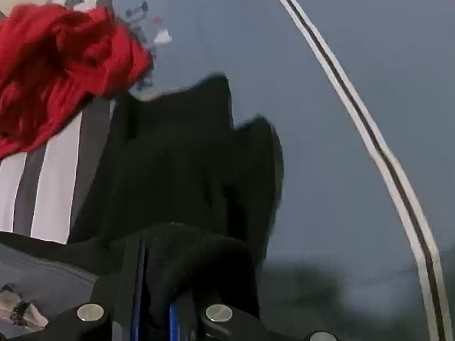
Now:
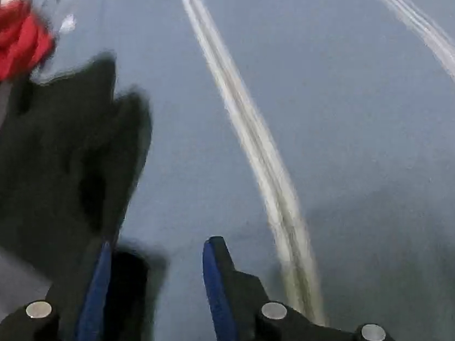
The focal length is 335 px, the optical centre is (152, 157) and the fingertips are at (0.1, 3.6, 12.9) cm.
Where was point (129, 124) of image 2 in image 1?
[266, 160]
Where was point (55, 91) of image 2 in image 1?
[167, 114]
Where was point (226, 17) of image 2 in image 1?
[341, 41]
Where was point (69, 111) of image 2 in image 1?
[190, 138]
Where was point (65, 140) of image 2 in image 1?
[195, 171]
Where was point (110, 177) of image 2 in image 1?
[250, 220]
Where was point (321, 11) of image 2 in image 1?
[430, 39]
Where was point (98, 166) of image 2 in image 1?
[240, 204]
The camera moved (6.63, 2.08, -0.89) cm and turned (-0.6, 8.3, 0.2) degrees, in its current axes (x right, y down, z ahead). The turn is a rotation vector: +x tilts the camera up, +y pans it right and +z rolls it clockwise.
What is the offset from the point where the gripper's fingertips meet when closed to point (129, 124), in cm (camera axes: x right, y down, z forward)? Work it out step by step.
Same point in image 1: (266, 160)
Lens distortion: small
Without the rotation = (266, 160) rotated by (0.6, -8.3, -0.2) degrees = (214, 156)
Disparity in x = 214 - 129 = 85 px
Pixels from centre = 214 - 152 = 62 px
Depth = (focal length * move right - pixels from centre * move ahead) / disparity = (335 * 6.63 - 62 * (-0.89)) / 85 = (2221.05 - (-55.18)) / 85 = 2276.23 / 85 = 26.8 cm
Right of the camera = (x - centre x) * depth / focal length = (129 - 152) * 26.8 / 335 = -1.8 cm
Down from the camera = (y - centre y) * depth / focal length = (124 - 157) * 26.8 / 335 = -2.6 cm
Offset = (right, down, depth) - fingertips = (-1.8, -2.6, 26.8) - (0.1, 3.6, 12.9) = (-1.9, -6.2, 13.9) cm
Would closing now pinch that exact spot? no
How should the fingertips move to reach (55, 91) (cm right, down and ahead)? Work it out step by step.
Same point in image 1: (167, 114)
Lens distortion: small
Without the rotation = (167, 114) rotated by (0.6, -8.3, -0.2) degrees = (118, 110)
Disparity in x = 118 - 55 = 63 px
Pixels from centre = 118 - 152 = -34 px
Depth = (focal length * move right - pixels from centre * move ahead) / disparity = (335 * 6.63 - (-34) * (-0.89)) / 63 = (2221.05 - 30.26) / 63 = 2190.79 / 63 = 34.8 cm
Right of the camera ~ -10.6 cm
Down from the camera ~ -7.2 cm
Offset = (right, down, depth) - fingertips = (-10.6, -7.2, 34.8) - (0.1, 3.6, 12.9) = (-10.7, -10.8, 21.9) cm
Would closing now pinch that exact spot? no
